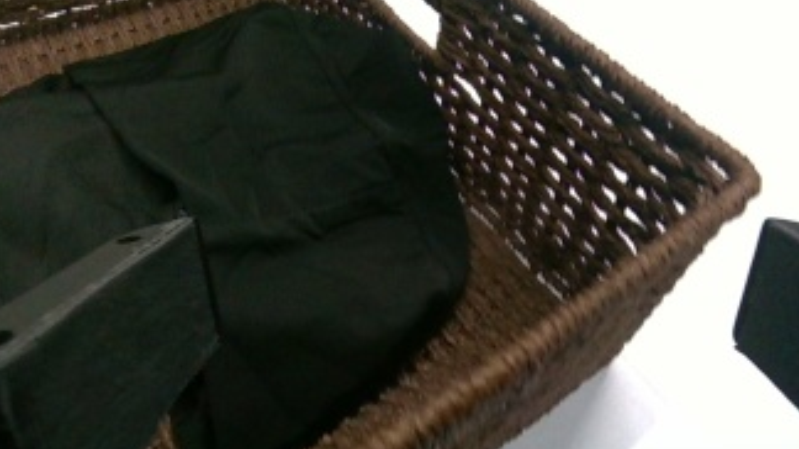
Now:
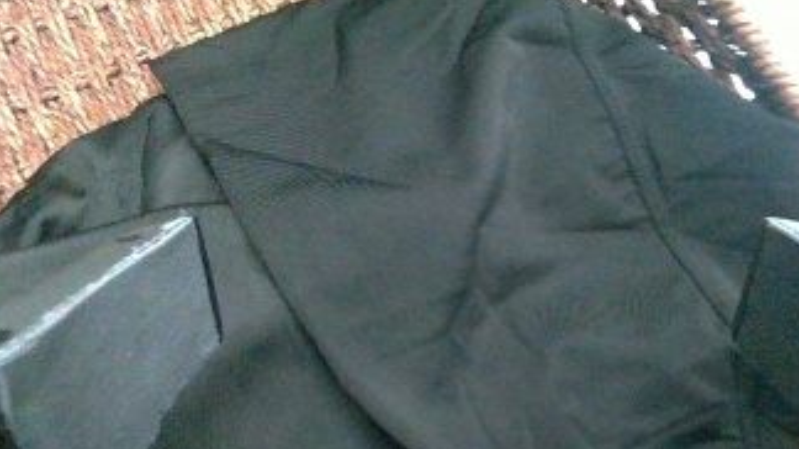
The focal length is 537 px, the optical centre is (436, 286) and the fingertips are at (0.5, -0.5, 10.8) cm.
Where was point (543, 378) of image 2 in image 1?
[263, 165]
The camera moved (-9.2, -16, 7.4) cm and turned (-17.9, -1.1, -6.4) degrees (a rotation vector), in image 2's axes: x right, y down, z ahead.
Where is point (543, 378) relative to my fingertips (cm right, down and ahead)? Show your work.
Same point in image 1: (263, 165)
Lens distortion: small
Corrected for the turn = (263, 165) rotated by (17.9, 1.1, 6.4) degrees = (278, -52)
Disparity in y = -52 − 378 = -430 px
Pixels from centre = -52 − 286 = -338 px
Depth = (focal length × move down − pixels from centre × move ahead) / disparity = (537 × (-16) − (-338) × 7.4) / (-430) = (-8592 − (-2501.2)) / (-430) = -6090.8 / (-430) = 14.2 cm
Right of the camera = (x − centre x) × depth / focal length = (543 − 436) × 14.2 / 537 = 2.8 cm
Down from the camera = (y − centre y) × depth / focal length = (378 − 286) × 14.2 / 537 = 2.4 cm
Offset = (right, down, depth) − fingertips = (2.8, 2.4, 14.2) − (0.5, -0.5, 10.8) = (2.3, 2.9, 3.4) cm
Between the fingers? no
